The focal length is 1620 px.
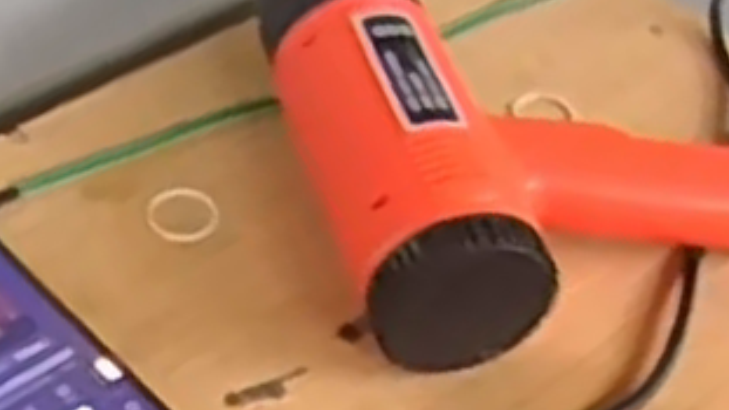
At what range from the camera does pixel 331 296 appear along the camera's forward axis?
63.5 centimetres

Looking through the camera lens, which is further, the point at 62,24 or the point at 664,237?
the point at 62,24

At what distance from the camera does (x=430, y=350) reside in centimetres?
59.7

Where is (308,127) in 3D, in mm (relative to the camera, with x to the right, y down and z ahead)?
(-22, -30, 636)

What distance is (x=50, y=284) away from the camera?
2.068 feet

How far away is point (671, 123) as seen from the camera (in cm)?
73.8

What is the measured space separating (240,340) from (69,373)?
2.71 inches

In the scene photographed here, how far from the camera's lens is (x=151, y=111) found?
0.710 m

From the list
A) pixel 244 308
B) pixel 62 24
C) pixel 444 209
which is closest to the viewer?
pixel 444 209

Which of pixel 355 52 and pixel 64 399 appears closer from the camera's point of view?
pixel 64 399

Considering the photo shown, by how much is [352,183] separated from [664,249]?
13.8 centimetres

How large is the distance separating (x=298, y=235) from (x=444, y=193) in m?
0.102

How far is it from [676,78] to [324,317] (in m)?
0.234

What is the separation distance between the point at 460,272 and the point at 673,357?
105 mm

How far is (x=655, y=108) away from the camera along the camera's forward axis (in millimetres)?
745

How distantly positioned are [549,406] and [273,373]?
0.104 meters

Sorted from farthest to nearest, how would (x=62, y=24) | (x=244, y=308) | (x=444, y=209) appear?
(x=62, y=24) > (x=244, y=308) > (x=444, y=209)

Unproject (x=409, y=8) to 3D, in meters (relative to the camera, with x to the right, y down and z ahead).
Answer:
(0.018, -0.081, 0.665)

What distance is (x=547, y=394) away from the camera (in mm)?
604

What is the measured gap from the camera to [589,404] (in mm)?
605

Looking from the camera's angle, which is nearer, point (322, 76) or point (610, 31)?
point (322, 76)

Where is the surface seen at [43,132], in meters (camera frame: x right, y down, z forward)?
(-0.138, -0.031, 0.694)

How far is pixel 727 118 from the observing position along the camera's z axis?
28.93 inches
